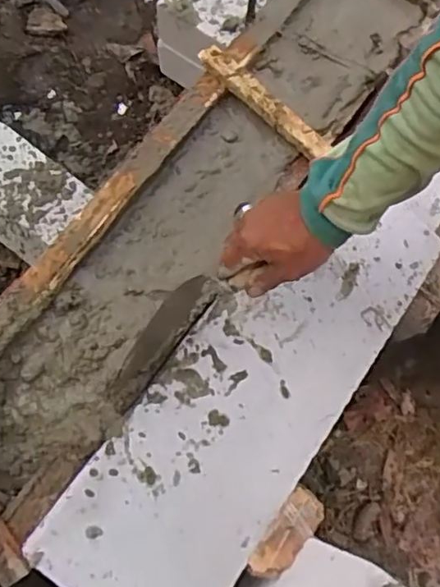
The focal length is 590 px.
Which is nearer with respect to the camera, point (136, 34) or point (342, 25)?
point (342, 25)

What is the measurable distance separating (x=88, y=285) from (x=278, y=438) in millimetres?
279

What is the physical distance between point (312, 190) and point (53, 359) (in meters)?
0.342

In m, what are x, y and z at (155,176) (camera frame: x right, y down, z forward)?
(-0.079, -0.144, 0.715)

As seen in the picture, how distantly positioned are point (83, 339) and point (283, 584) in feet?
1.090

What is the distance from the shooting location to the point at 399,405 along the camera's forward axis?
1136mm

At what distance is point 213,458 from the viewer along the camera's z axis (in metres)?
0.675

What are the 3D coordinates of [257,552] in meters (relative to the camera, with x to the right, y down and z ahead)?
(0.040, 0.276, 0.677)

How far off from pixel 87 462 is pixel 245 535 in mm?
190

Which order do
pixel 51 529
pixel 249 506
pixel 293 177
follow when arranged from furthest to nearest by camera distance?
pixel 293 177, pixel 249 506, pixel 51 529

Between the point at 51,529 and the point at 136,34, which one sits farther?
the point at 136,34

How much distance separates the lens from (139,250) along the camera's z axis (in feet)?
2.322

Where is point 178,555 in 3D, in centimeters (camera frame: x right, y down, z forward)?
(-4.4, 27.0, 65.4)

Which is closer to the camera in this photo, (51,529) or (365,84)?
(51,529)

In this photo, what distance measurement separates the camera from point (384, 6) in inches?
32.22

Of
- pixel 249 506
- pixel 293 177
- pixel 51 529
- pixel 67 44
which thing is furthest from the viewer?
pixel 67 44

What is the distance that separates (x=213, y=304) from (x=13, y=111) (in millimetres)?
567

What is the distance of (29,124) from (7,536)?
0.674 m

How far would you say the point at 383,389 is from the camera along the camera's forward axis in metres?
1.137

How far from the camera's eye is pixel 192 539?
66.0cm

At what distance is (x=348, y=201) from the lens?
0.501m

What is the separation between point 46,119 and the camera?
1.020 meters

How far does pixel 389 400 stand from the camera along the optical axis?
3.720 feet
